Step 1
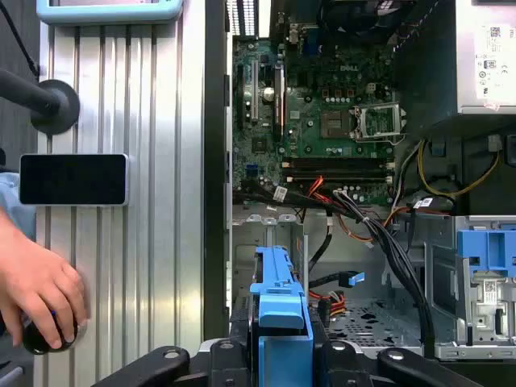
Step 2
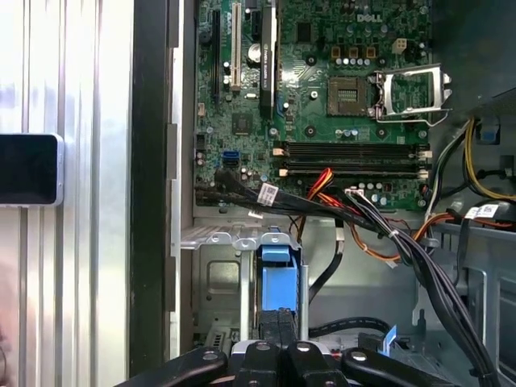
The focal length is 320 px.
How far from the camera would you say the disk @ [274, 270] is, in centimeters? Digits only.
19.5
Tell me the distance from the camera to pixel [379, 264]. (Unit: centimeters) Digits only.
35.2
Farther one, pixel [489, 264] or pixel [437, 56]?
pixel [437, 56]
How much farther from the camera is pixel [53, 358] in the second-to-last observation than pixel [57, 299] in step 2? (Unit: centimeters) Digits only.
12.2
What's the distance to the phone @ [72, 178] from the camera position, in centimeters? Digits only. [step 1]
47.6
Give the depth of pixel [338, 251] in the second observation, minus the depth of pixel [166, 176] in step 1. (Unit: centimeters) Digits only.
-19.5
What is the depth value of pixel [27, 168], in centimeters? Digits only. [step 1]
47.7
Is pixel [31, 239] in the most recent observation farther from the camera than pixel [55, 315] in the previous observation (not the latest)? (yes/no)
No.
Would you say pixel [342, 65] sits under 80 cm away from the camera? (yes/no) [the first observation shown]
Yes.
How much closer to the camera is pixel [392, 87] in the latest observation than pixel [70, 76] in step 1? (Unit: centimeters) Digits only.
15.5
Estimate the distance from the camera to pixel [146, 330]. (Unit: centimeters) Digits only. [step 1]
47.8
